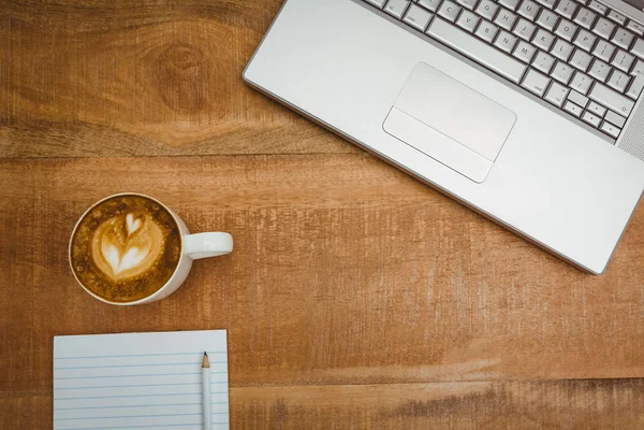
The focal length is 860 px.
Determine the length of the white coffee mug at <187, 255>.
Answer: 5.2 inches
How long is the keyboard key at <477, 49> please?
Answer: 3.6 inches
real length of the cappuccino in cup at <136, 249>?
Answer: 5.2 inches
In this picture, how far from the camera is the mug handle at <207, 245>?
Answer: 27.5 inches
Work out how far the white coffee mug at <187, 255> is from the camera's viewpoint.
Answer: 27.8 inches
